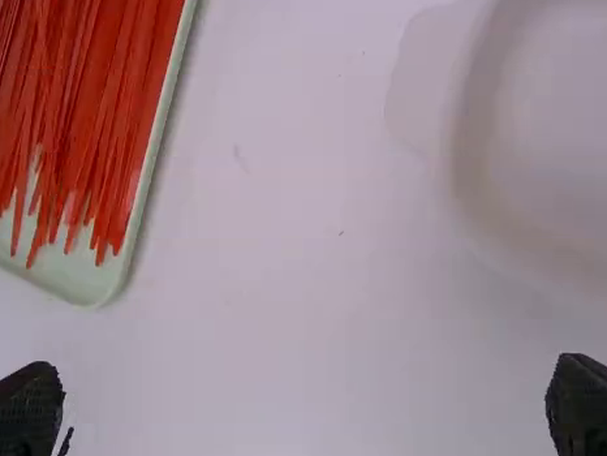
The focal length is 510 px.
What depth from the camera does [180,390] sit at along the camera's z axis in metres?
0.308

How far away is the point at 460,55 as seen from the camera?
7.96 inches

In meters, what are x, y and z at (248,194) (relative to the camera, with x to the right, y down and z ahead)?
(-0.031, -0.019, 0.287)

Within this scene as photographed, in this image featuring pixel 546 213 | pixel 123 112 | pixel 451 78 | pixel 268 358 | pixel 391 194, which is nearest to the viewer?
pixel 451 78

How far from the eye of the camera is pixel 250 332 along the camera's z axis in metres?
0.289

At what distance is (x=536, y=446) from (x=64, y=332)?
287 millimetres

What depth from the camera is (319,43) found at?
0.268 m

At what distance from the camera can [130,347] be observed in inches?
12.65

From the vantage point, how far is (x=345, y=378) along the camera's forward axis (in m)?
0.269

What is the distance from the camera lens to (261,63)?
0.924 ft

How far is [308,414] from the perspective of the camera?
0.278m

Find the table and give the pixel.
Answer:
(315, 272)

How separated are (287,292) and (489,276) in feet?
0.342

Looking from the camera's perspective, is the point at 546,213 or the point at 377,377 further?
the point at 377,377

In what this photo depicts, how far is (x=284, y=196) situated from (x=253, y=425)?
129mm

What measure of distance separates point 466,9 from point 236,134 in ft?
0.463

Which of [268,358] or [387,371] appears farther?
[268,358]

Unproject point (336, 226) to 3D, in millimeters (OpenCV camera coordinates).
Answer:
(17, -1, 268)
